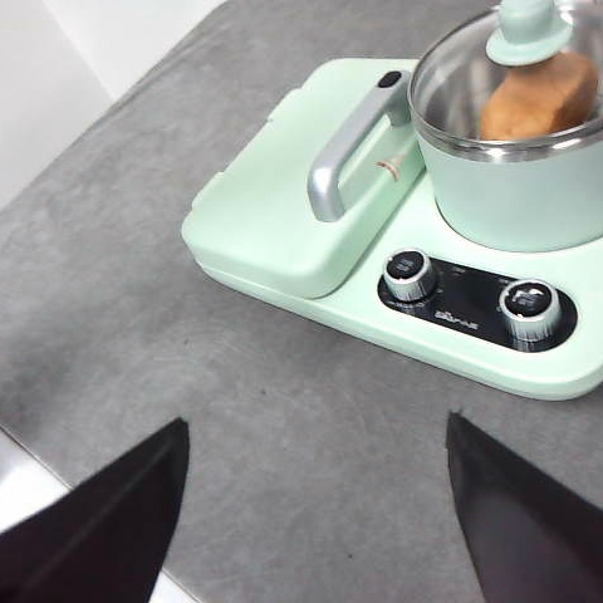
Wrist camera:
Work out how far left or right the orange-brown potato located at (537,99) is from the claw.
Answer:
right 0.14 m
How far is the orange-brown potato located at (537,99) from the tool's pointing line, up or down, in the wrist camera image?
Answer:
up 0.06 m
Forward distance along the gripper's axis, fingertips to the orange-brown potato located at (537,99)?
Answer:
0.26 m
